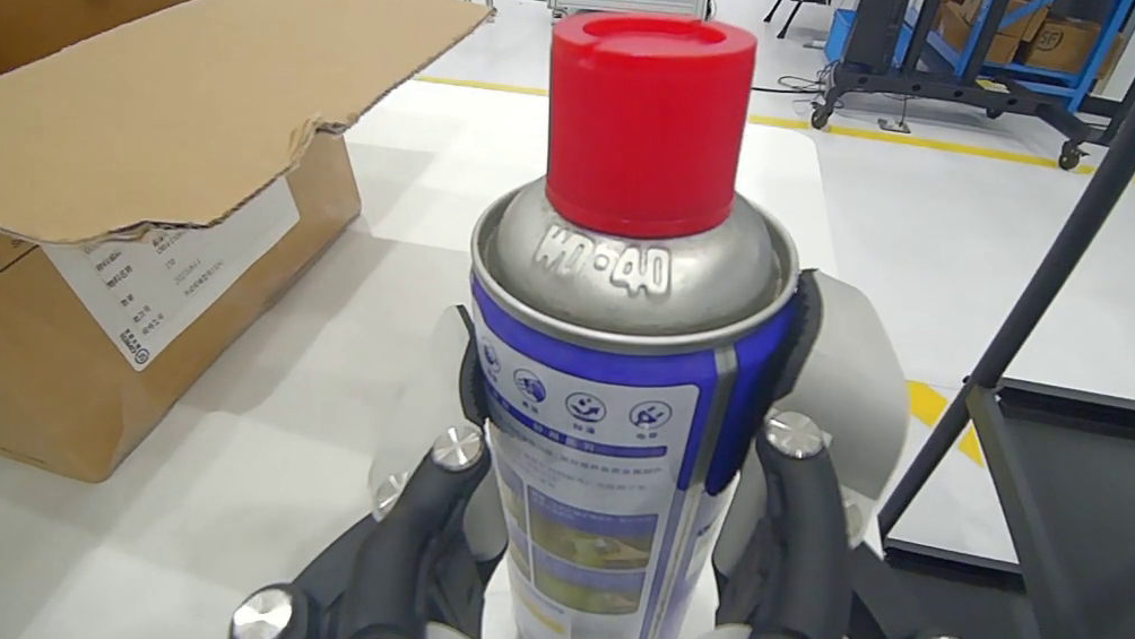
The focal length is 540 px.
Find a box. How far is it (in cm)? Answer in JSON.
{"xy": [121, 157], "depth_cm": 13.8}
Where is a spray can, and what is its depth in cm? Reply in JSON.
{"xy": [634, 298], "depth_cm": 8.2}
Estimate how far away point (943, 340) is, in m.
1.254
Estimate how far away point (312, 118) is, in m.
0.169
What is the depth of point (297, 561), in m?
0.210
